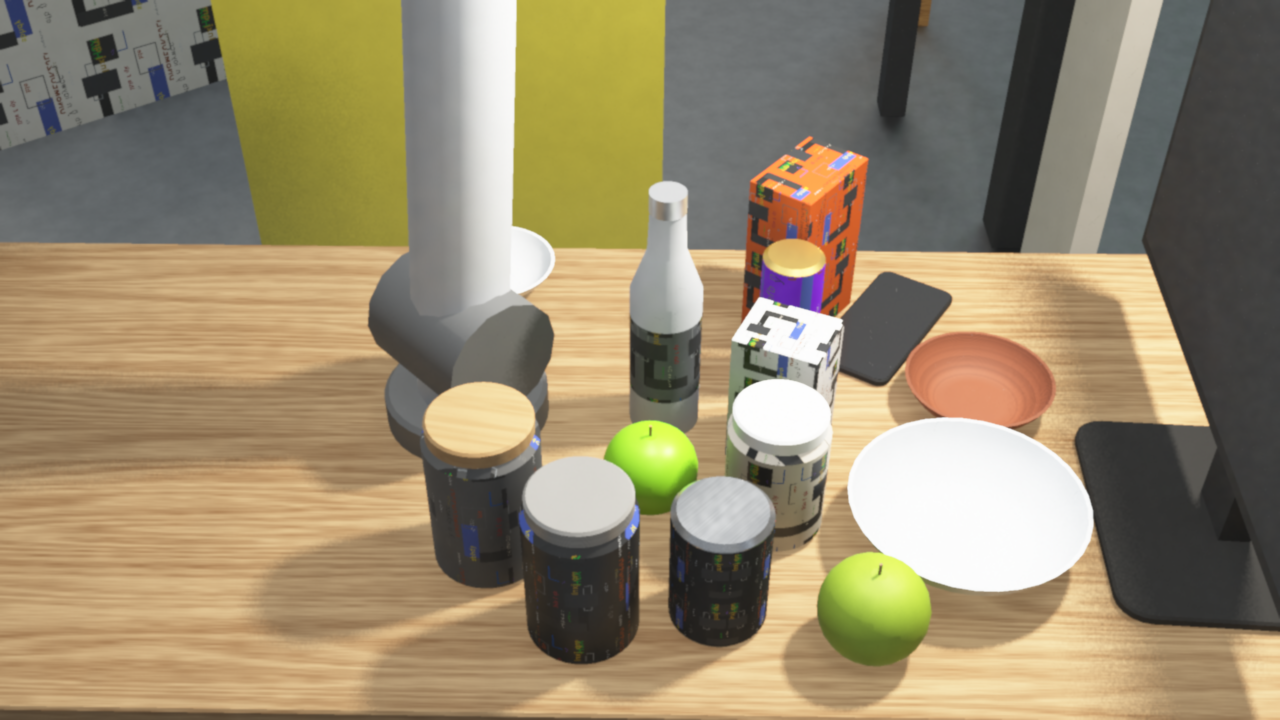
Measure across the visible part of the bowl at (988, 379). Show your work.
Real size: about 13.0 cm
Edges: (905, 367), (1055, 390)
Size in the image = sqrt((1055 - 905)^2 + (390 - 367)^2) = 152 px
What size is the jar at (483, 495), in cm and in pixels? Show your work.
Real size: about 15.7 cm
Edges: (477, 382), (489, 587)
Size in the image = sqrt((489 - 477)^2 + (587 - 382)^2) = 205 px
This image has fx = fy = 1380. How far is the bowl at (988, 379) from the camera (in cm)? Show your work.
Distance = focal length * real size / size in the image = 1380 * 13.0 / 152 = 118.0 cm
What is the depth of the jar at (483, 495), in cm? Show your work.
Distance = focal length * real size / size in the image = 1380 * 15.7 / 205 = 105.7 cm
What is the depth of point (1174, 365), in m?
1.26
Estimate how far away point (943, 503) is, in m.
1.12
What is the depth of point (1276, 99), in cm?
98.6
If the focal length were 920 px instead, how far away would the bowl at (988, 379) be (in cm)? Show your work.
Distance = focal length * real size / size in the image = 920 * 13.0 / 152 = 78.7 cm
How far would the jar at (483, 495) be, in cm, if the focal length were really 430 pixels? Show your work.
Distance = focal length * real size / size in the image = 430 * 15.7 / 205 = 32.9 cm
